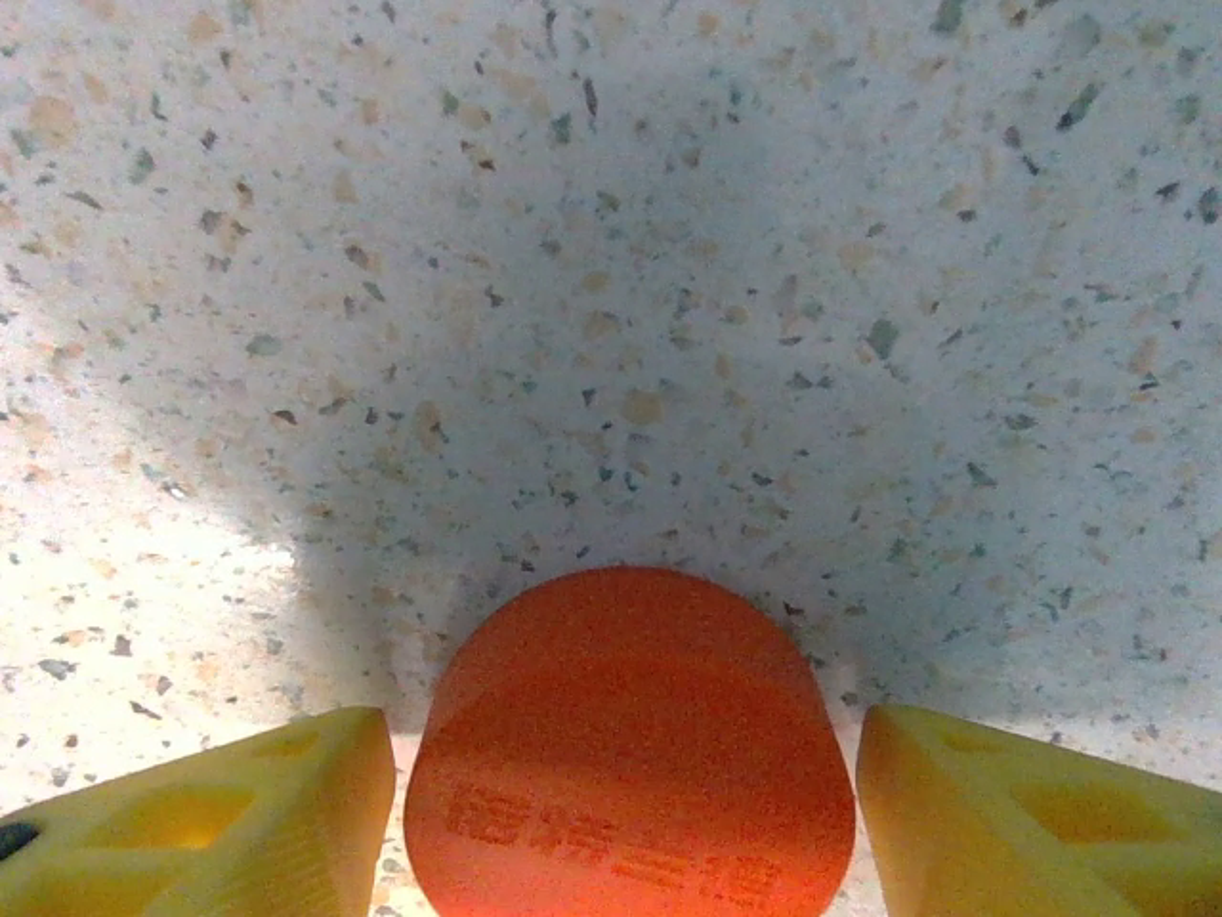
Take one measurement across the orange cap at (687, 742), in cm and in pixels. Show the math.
Physical size: about 4.3 cm
Endpoints: (422, 742), (835, 742)
Size in pixels = 835 - 422 = 413 px
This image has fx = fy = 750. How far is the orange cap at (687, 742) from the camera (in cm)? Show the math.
Distance = focal length * physical size / size in pixels = 750 * 4.3 / 413 = 7.8 cm
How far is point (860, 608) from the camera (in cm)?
9.3
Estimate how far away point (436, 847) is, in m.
0.082
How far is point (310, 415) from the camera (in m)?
0.084
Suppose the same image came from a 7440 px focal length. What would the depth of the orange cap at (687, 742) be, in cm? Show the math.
Distance = focal length * physical size / size in pixels = 7440 * 4.3 / 413 = 77.5 cm
